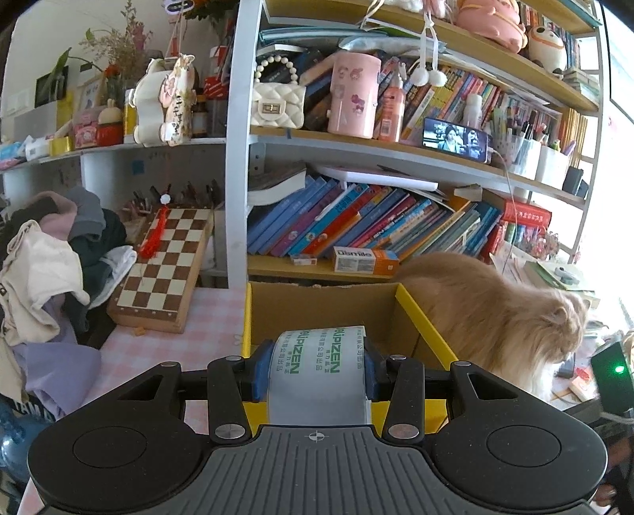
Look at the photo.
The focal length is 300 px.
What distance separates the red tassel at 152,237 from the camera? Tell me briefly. It's roughly 20.4 inches from the lens.
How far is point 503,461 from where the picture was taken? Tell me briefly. Its depth is about 1.7 inches.
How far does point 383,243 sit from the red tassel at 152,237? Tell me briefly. Close to 20.1 inches.
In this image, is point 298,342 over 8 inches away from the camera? no
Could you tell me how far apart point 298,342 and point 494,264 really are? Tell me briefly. 27.7 inches or so.
